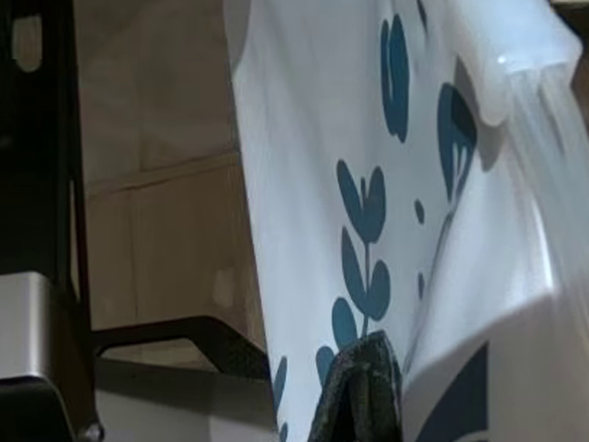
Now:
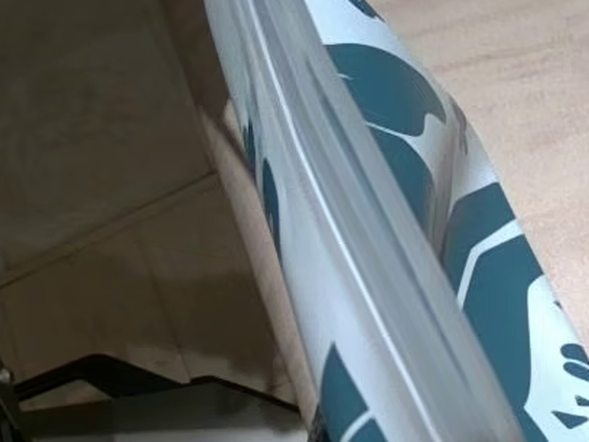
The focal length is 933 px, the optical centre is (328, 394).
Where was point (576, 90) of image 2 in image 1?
out of view
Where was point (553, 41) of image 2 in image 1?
out of view
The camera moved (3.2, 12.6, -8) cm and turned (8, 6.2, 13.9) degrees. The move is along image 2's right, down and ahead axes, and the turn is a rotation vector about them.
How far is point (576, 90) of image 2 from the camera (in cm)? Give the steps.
Match in image 1: out of view, so can't triangulate
Depth ~ 31.1 cm
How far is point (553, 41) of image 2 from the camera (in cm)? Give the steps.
Match in image 1: out of view, so can't triangulate
Depth ~ 31.9 cm
